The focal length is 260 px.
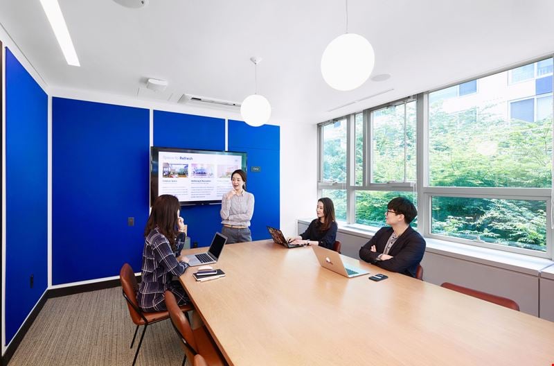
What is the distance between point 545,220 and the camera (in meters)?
2.69

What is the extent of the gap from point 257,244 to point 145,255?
53.4 inches

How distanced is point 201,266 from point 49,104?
3152 mm

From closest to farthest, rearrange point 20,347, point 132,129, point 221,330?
point 221,330 → point 20,347 → point 132,129

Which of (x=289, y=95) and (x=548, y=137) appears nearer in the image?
(x=548, y=137)

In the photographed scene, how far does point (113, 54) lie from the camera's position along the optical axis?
2.60 m

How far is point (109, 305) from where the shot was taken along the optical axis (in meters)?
3.29

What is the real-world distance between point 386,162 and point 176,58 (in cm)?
337

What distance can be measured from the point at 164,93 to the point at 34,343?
123 inches

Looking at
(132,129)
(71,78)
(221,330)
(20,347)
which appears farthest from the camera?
(132,129)

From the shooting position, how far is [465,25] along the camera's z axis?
212cm

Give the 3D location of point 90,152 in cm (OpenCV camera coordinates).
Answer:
(-262, -42, 372)

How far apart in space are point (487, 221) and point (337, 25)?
9.29ft

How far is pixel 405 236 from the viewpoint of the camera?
231 centimetres

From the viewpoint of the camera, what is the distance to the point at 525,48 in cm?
249

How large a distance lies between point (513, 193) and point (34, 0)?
15.0ft

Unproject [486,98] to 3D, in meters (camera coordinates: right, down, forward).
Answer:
(2.50, -1.01, 3.16)

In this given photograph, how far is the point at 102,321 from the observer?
288cm

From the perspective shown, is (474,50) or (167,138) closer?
(474,50)

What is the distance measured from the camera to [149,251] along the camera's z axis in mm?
2021

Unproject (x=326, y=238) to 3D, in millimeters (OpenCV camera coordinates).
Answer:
(575, 648, 3078)

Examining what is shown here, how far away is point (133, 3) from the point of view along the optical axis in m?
1.83
